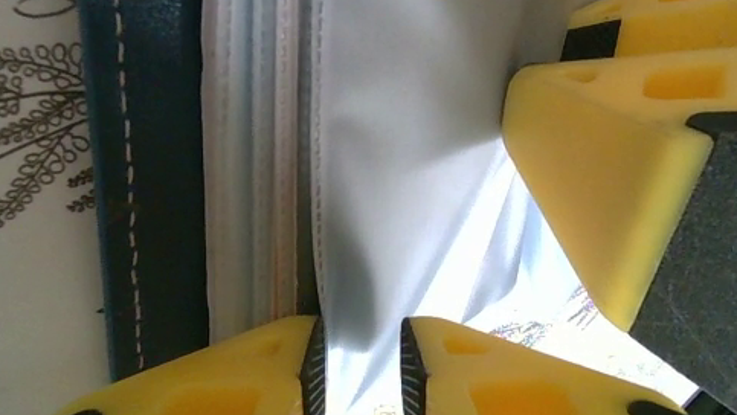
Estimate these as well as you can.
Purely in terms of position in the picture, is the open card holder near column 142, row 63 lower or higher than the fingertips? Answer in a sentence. The open card holder near column 142, row 63 is higher in the picture.
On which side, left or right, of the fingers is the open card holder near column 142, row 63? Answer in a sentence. Measured against the claw, the open card holder near column 142, row 63 lies left.
